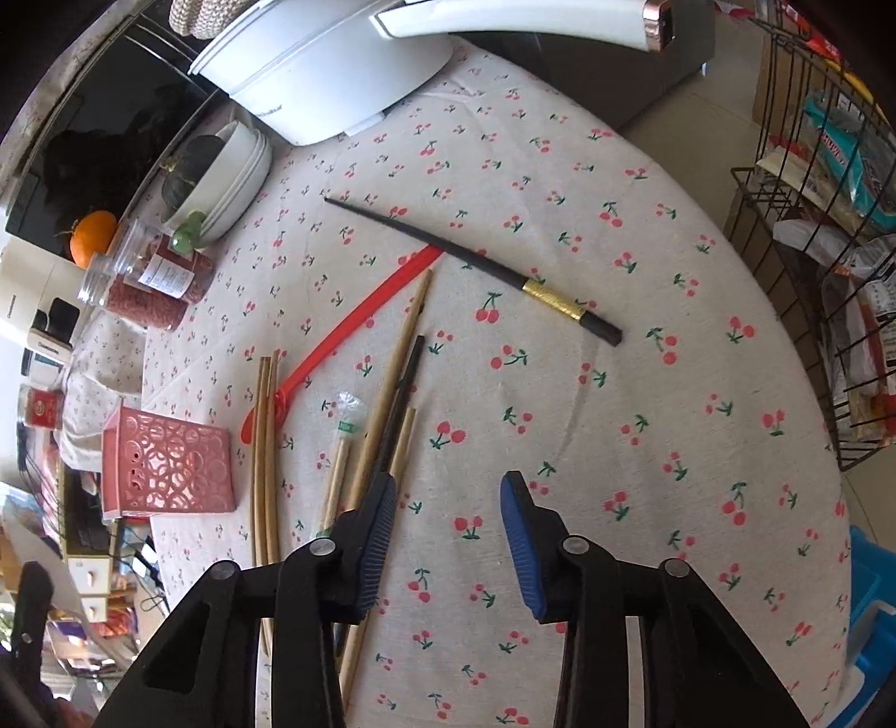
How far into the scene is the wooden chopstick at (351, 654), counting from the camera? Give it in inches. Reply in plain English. 6 inches or so.
